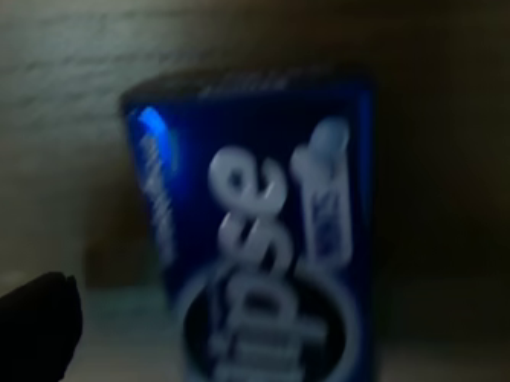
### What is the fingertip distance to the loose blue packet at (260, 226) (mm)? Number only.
28

